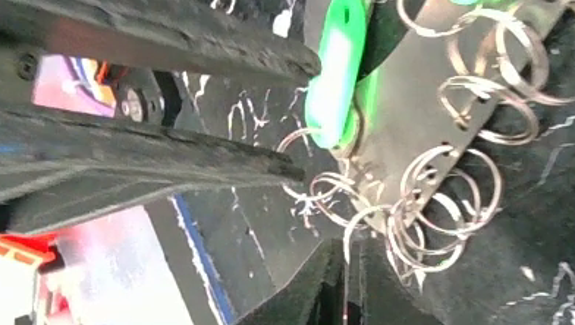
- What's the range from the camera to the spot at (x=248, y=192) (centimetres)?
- 27.9 centimetres.
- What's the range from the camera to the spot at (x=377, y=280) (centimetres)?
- 11.1 centimetres.
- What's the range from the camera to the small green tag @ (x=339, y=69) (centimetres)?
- 18.6 centimetres.
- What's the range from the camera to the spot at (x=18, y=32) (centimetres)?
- 14.7 centimetres.
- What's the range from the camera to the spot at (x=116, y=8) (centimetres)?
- 11.5 centimetres.
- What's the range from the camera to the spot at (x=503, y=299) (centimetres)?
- 15.8 centimetres.
